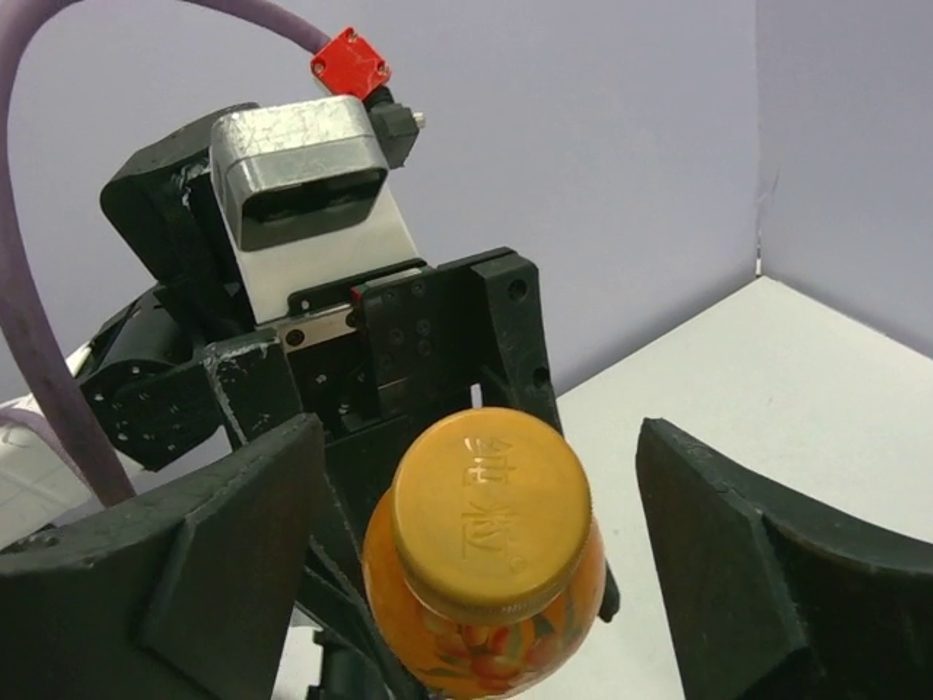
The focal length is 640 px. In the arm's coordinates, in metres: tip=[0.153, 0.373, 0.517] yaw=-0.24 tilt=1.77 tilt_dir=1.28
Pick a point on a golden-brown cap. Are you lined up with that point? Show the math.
Golden-brown cap: at (489, 481)
Going straight down, the gripper lands: below the image
Offset right in the image ≈ 0.005 m
Offset up in the image ≈ -0.025 m (measured in the arm's xy plane; from this camera angle, the point appears above the landing spot)
Image right, in the arm's axes = (cos(yaw), sin(yaw)) = (cos(-0.24), sin(-0.24)) = (0.971, -0.238)
Image up, in the arm's axes = (-sin(yaw), cos(yaw)) = (0.238, 0.971)
Move = offset right × image right + offset up × image up = 0.005 × (0.971, -0.238) + (-0.025) × (0.238, 0.971) = (-0.001, -0.025) m
Target = tip + move = (0.153, 0.373) + (-0.001, -0.025) = (0.152, 0.348) m
Length of the move = √((-0.001)² + (-0.025)²) = 0.025 m
Lined up (within 0.02 m)? 0.025 ≥ 0.02, so no
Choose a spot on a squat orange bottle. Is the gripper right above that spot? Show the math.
Squat orange bottle: at (510, 533)
Going straight down, the gripper lands: below the image
Offset right in the image ≈ 0.009 m
Offset up in the image ≈ -0.035 m (measured in the arm's xy plane; from this camera angle, the point appears above the landing spot)
Image right, in the arm's axes = (cos(yaw), sin(yaw)) = (cos(-0.24), sin(-0.24)) = (0.971, -0.238)
Image up, in the arm's axes = (-sin(yaw), cos(yaw)) = (0.238, 0.971)
Move = offset right × image right + offset up × image up = 0.009 × (0.971, -0.238) + (-0.035) × (0.238, 0.971) = (0.000, -0.036) m
Target = tip + move = (0.153, 0.373) + (0.000, -0.036) = (0.153, 0.337) m
Length of the move = √(0.000² + (-0.036)²) = 0.036 m
Lined up (within 0.02 m)? 0.036 ≥ 0.02, so no
